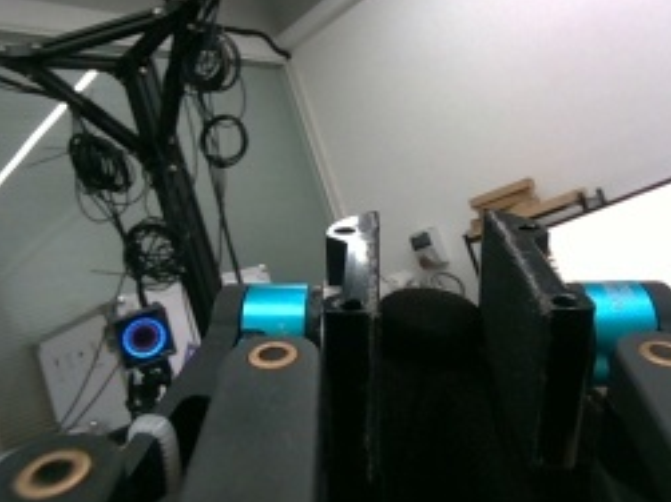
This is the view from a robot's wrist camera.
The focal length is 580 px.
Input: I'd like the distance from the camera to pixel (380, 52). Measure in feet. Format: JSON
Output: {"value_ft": 11}
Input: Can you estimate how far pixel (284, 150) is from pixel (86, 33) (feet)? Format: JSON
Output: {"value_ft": 7}
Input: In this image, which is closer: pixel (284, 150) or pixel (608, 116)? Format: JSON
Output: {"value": "pixel (608, 116)"}
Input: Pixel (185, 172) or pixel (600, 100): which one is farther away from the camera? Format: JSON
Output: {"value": "pixel (600, 100)"}
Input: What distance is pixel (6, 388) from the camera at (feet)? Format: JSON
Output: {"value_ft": 7}
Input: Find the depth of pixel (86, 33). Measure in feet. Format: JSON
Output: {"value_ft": 5}
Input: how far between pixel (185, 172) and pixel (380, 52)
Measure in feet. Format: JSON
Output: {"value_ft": 7}
